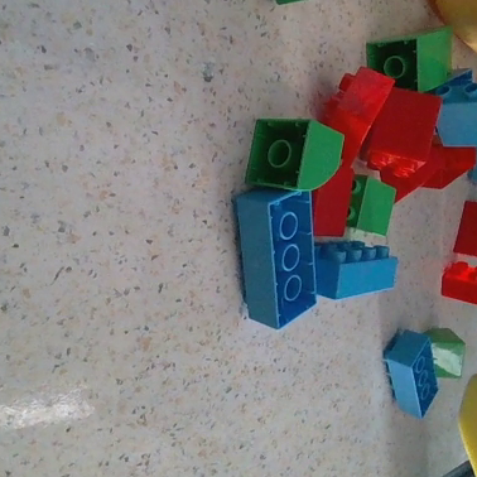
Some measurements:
Prompt: Suppose the frame gets spun around a half turn. Would the blue lego at (276, 235) then be to the right or left of the long blue brick at (408, 355)?
Response: right

Prompt: To push the long blue brick at (408, 355) away from the gripper, which side of it should your hand go on, right or left, as seen from the camera?
Response: left

Prompt: To make the long blue brick at (408, 355) as far from the camera as the blue lego at (276, 235), which way would the long blue brick at (408, 355) need to move, away from the camera or toward the camera?
Response: toward the camera

Prompt: Reading the picture as a north-up map, is the long blue brick at (408, 355) further south than the blue lego at (276, 235)?
Response: yes

